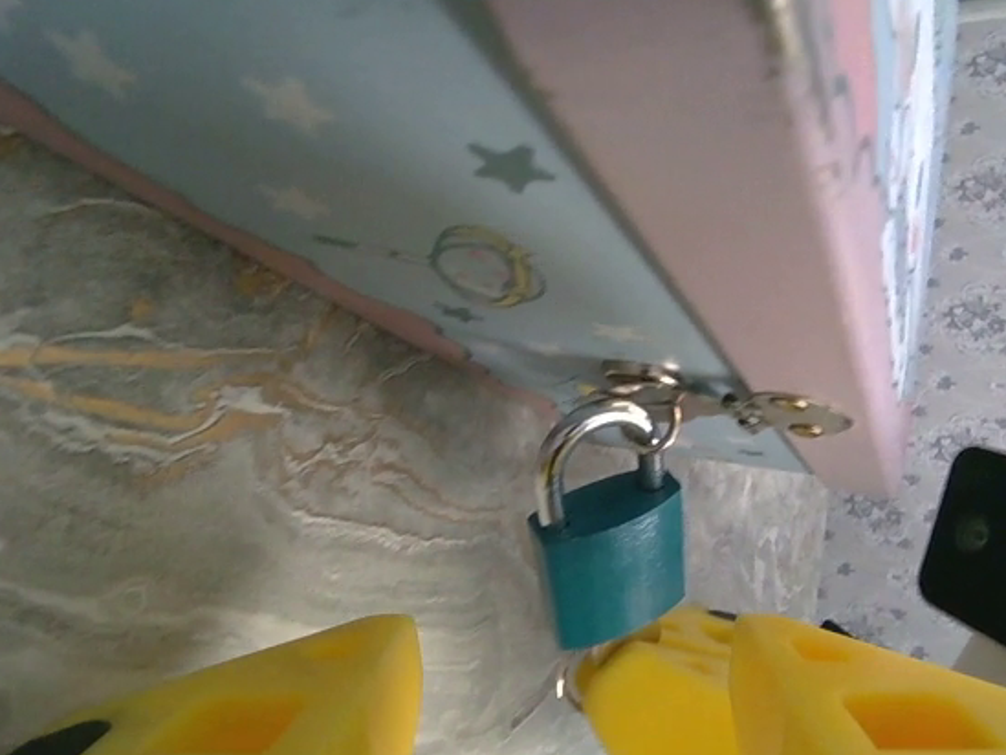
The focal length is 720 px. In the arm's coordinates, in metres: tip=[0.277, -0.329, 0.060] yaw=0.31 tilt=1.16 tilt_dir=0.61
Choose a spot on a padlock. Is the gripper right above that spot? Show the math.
Padlock: pixel (611, 558)
Going straight down, the gripper lands at: (306, 584)
Error right in the image ~ 0.014 m
Error up in the image ~ 0.008 m
Image right, in the arm's axes = (cos(yaw), sin(yaw)) = (cos(0.31), sin(0.31)) = (0.952, 0.305)
Image up, in the arm's axes = (-sin(yaw), cos(yaw)) = (-0.305, 0.952)
Move = error right * image right + error up * image up = 0.014 * (0.952, 0.305) + 0.008 * (-0.305, 0.952) = (0.011, 0.012) m
Target = tip + move = (0.277, -0.329) + (0.011, 0.012) = (0.288, -0.317) m
Distance to move = sqrt(0.011**2 + 0.012**2) = 0.016 m
Lined up (within 0.02 m)? 0.016 < 0.02, so yes
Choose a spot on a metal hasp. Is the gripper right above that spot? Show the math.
Metal hasp: pixel (702, 396)
Going straight down, the gripper lands at: (306, 584)
Error right in the image ~ 0.034 m
Error up in the image ~ 0.028 m
Image right, in the arm's axes = (cos(yaw), sin(yaw)) = (cos(0.31), sin(0.31)) = (0.952, 0.305)
Image up, in the arm's axes = (-sin(yaw), cos(yaw)) = (-0.305, 0.952)
Move = error right * image right + error up * image up = 0.034 * (0.952, 0.305) + 0.028 * (-0.305, 0.952) = (0.024, 0.037) m
Target = tip + move = (0.277, -0.329) + (0.024, 0.037) = (0.301, -0.292) m
Distance to move = sqrt(0.024**2 + 0.037**2) = 0.044 m
Lined up (within 0.02 m)? 0.044 >= 0.02, so no
